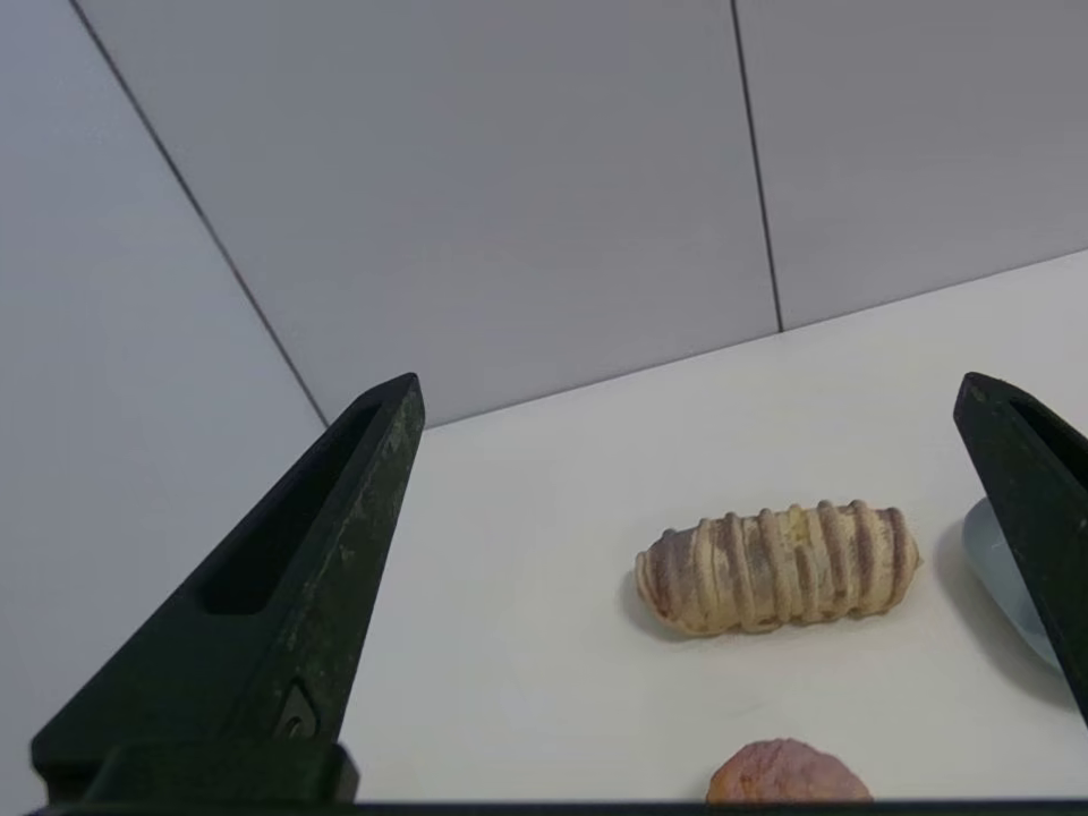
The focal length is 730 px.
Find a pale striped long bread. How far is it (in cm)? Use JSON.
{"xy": [797, 564], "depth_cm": 37.9}
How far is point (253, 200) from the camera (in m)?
0.524
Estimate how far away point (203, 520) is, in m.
0.447
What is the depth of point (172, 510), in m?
0.425
